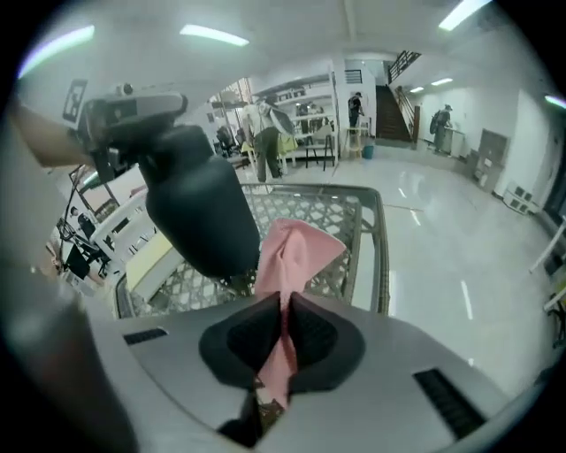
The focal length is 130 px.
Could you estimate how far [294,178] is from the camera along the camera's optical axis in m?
2.281

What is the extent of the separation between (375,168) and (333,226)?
2.663 m

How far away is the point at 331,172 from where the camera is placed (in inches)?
86.75

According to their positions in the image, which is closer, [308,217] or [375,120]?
[308,217]

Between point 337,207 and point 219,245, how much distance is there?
28.1 centimetres

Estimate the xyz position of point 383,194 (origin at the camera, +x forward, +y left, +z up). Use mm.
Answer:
(1462, -1230, 433)

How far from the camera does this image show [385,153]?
2431mm

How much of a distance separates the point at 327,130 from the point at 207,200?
279.5cm

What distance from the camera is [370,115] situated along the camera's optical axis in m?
3.224

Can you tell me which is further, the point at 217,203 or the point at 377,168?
the point at 377,168

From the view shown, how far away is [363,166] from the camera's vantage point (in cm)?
223.1

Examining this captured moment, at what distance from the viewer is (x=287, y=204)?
1.235ft

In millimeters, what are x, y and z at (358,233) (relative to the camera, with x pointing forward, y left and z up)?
(245, -141, -10)

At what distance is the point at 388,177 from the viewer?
1787 millimetres

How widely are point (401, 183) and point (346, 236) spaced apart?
2215mm

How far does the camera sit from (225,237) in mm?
163

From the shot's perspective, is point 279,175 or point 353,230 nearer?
point 353,230

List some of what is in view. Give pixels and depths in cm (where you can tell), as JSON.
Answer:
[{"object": "kettle", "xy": [200, 213], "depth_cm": 13.2}, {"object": "cloth", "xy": [293, 252]}]
